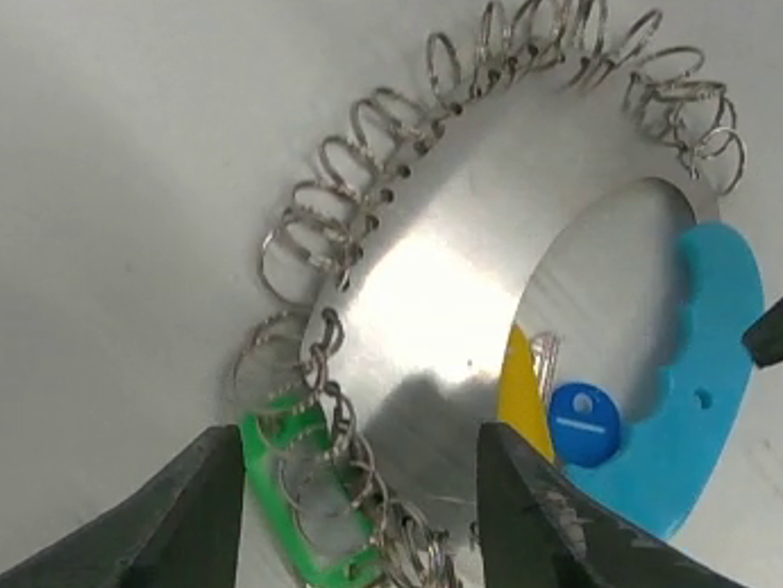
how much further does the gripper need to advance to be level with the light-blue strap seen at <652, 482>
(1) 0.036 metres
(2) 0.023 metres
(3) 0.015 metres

1

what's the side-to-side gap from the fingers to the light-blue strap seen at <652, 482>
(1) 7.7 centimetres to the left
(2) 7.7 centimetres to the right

2

